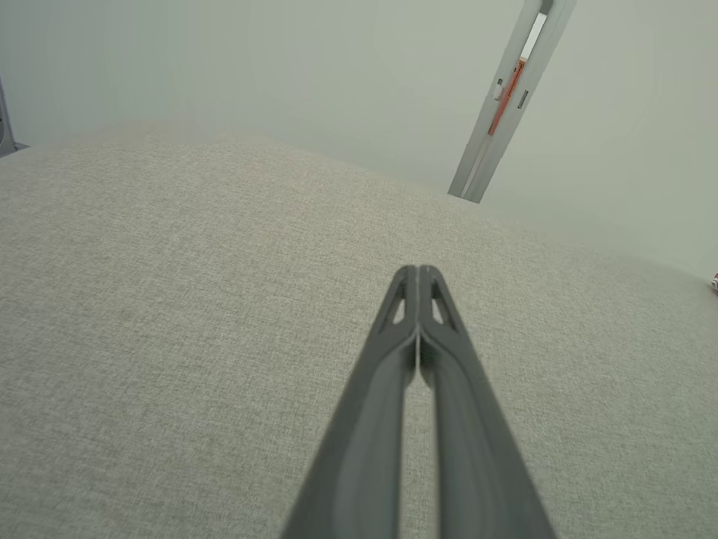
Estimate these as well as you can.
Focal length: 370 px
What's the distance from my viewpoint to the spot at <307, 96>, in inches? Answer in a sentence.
The estimated depth of the spot at <307, 96> from the camera is 29.3 in.
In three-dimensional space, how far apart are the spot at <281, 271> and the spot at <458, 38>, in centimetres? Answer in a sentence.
The vector from the spot at <281, 271> to the spot at <458, 38> has a length of 61.3 cm.
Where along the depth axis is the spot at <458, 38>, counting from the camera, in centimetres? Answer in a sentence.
Along the camera's viewing axis, the spot at <458, 38> is 64.2 cm out.
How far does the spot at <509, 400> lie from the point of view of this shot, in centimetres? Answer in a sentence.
From the lens, the spot at <509, 400> is about 23.5 cm away.
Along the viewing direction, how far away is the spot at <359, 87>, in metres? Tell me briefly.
The depth of the spot at <359, 87> is 0.720 m.
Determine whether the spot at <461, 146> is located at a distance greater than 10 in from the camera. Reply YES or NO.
YES
